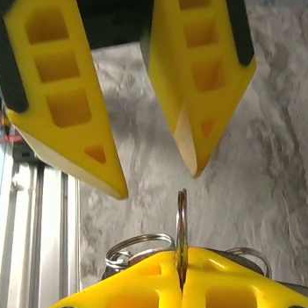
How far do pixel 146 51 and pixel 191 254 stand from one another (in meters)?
0.092

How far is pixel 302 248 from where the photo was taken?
42.5cm

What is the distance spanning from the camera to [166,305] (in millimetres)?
66

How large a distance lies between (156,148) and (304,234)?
227mm

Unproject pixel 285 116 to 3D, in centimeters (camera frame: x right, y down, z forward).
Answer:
(21.3, -6.0, 54.0)

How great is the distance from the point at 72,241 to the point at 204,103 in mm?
342

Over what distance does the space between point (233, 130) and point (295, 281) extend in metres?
0.224

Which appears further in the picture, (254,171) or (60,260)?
(254,171)

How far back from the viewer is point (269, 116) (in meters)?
0.536

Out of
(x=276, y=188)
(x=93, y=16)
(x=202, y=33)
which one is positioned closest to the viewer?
(x=202, y=33)

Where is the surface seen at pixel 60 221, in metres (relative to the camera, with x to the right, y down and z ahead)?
(-0.110, 0.080, 0.417)

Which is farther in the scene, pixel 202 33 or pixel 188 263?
pixel 202 33

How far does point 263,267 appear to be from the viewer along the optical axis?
1.334 feet

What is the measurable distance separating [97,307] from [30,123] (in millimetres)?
51

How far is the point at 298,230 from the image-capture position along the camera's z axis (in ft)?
1.434

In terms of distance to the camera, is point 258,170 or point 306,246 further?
point 258,170

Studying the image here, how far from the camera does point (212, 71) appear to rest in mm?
106

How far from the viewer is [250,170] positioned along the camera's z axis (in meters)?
0.479

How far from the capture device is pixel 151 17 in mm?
120

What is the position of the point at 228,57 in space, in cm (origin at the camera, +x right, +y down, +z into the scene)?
(2.3, -3.0, 10.2)

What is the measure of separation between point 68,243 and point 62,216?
35 millimetres

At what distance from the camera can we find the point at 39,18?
0.315 feet

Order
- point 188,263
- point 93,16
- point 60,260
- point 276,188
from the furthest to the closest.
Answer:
point 276,188, point 60,260, point 93,16, point 188,263
